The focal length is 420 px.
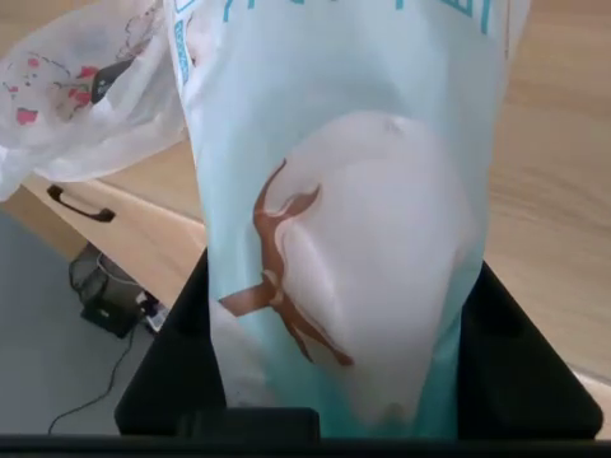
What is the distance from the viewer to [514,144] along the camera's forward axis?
0.345 meters

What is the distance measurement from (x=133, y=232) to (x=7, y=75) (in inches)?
8.89

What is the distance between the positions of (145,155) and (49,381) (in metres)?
1.290

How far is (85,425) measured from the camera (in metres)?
1.234

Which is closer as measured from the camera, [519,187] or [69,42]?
[519,187]

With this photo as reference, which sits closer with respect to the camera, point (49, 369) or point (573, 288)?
point (573, 288)

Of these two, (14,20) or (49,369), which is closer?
(14,20)

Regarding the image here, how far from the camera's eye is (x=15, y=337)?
4.844 feet

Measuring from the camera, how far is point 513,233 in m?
0.301

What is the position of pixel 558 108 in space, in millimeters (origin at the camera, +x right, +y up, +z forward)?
(218, 104, 358)

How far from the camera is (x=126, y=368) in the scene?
130.9 cm

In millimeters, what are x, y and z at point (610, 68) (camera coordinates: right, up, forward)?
(274, 145, 372)

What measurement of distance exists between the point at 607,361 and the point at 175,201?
1.130ft

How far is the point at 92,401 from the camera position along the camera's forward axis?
1.266 m

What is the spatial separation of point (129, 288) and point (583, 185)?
145.6 centimetres

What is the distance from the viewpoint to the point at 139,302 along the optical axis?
1.387 metres

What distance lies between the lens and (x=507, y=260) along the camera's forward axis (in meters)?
0.291
